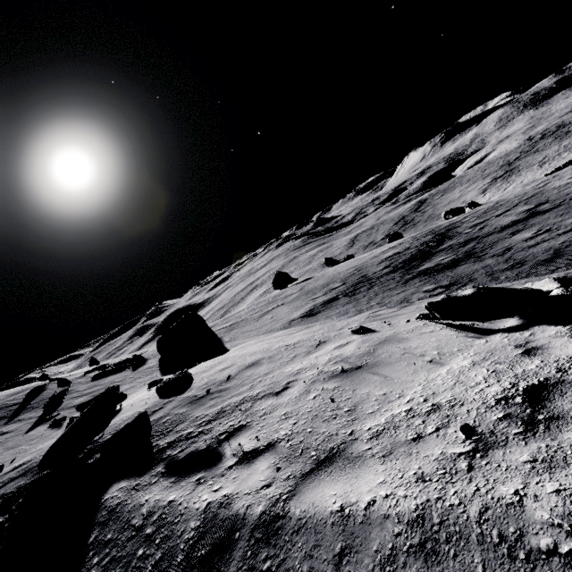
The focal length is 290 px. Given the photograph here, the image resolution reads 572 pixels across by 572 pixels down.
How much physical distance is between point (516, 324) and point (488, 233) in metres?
13.1

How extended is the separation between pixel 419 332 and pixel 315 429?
4005 millimetres

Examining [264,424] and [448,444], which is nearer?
[448,444]

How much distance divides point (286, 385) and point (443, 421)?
11.7ft

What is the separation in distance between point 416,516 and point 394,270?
651 inches

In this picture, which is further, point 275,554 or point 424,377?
point 424,377

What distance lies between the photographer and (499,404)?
289cm

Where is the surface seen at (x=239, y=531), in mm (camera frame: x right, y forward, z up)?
(-441, 2738, -2349)

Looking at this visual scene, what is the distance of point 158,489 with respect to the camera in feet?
12.8

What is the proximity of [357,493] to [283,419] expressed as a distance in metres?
2.28

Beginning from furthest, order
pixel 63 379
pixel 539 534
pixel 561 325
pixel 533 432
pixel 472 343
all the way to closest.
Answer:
pixel 63 379 → pixel 472 343 → pixel 561 325 → pixel 533 432 → pixel 539 534

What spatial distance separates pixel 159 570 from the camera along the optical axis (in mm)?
2830

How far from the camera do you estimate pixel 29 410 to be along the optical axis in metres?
13.9

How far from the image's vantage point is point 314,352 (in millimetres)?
7918

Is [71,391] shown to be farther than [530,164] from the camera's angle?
No

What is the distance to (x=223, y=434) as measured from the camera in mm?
4848

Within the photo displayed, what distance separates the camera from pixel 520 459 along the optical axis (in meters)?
2.04

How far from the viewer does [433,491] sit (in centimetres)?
208

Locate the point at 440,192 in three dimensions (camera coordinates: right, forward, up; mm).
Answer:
(39621, 73500, 24002)

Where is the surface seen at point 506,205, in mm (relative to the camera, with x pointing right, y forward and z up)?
(15430, 20031, 5665)

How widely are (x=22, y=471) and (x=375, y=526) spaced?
9359mm

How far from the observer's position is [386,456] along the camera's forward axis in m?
2.78

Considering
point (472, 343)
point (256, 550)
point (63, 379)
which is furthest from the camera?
point (63, 379)
